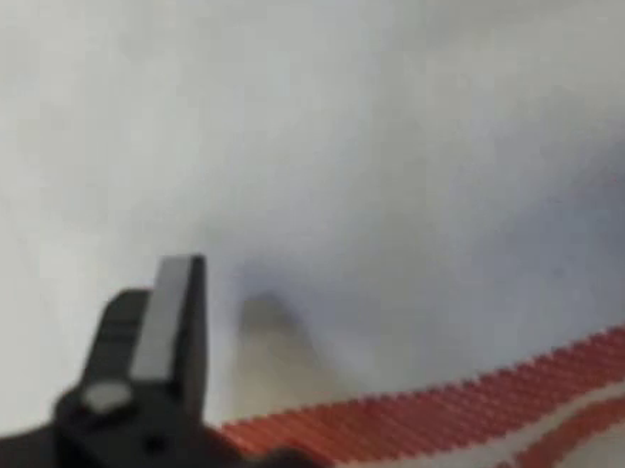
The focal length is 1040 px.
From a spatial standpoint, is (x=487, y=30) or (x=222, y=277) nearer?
(x=487, y=30)

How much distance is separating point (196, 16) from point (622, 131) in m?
0.068

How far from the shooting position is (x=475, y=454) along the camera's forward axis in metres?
0.179

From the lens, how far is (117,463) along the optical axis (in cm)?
10.7

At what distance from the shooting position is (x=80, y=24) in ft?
0.548

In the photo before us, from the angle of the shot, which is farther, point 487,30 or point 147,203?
point 147,203

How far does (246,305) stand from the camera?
18.5 cm

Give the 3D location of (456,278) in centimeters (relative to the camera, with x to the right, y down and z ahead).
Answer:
(2.4, 0.7, 17.3)

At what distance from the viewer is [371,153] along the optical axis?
168mm

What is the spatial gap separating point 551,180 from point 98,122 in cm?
7.5

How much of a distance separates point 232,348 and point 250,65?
0.054 metres

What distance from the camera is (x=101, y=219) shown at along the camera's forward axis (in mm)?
184

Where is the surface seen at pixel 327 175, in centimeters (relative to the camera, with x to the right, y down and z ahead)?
(0.2, -1.0, 17.1)

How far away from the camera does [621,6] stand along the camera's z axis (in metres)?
0.150

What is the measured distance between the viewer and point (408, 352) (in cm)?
17.9

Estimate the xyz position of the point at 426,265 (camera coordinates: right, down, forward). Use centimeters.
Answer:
(1.9, 0.5, 17.3)

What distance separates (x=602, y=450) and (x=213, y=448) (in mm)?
97

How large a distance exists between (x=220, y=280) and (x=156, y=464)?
3.12 inches

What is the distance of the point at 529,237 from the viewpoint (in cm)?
16.8
